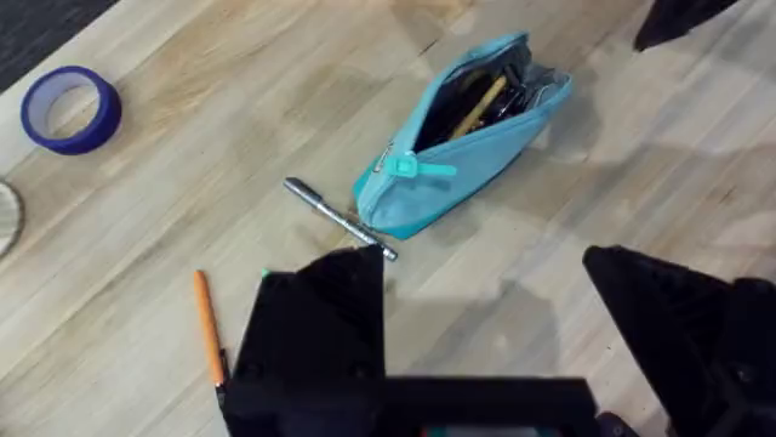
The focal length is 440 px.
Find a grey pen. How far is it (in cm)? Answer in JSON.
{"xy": [297, 187], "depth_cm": 45.4}
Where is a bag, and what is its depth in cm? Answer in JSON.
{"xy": [424, 176], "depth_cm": 38.5}
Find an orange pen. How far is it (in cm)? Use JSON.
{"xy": [214, 352], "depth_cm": 42.3}
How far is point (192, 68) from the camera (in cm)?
50.6
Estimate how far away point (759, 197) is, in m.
0.440
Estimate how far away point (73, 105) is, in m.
0.502
